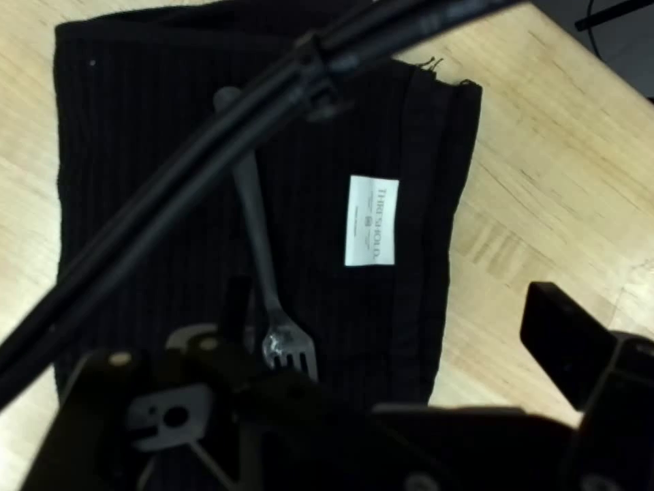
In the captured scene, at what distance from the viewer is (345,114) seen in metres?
0.217

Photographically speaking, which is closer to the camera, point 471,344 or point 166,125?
point 166,125

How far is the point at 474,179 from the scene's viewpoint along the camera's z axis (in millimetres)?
269

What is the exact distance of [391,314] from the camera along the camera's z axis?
0.776 ft

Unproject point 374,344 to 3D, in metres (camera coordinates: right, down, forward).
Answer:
(0.022, 0.047, 0.238)

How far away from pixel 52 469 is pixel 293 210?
15.0cm

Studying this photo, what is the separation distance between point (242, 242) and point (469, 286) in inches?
5.22

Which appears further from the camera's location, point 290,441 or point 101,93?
point 101,93

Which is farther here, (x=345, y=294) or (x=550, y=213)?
(x=550, y=213)

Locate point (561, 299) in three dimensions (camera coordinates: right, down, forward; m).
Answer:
(0.067, 0.015, 0.146)

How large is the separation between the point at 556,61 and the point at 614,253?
111mm

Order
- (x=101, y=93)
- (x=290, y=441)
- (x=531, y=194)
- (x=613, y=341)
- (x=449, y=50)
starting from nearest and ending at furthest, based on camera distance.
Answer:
1. (x=290, y=441)
2. (x=613, y=341)
3. (x=101, y=93)
4. (x=449, y=50)
5. (x=531, y=194)

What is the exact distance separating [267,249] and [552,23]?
0.613 feet

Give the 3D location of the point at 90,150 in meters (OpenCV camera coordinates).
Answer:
(-0.097, -0.039, 0.201)

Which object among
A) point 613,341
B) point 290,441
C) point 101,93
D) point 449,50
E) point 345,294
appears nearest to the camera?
point 290,441

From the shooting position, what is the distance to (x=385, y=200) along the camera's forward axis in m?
0.228

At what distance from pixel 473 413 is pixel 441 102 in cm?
16.9

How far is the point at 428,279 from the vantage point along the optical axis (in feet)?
0.809

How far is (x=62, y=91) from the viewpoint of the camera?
0.200 meters

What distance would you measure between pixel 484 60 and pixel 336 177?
4.20 inches

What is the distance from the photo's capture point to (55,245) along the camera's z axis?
0.789ft

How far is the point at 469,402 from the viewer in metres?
0.295

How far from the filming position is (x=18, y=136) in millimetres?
229
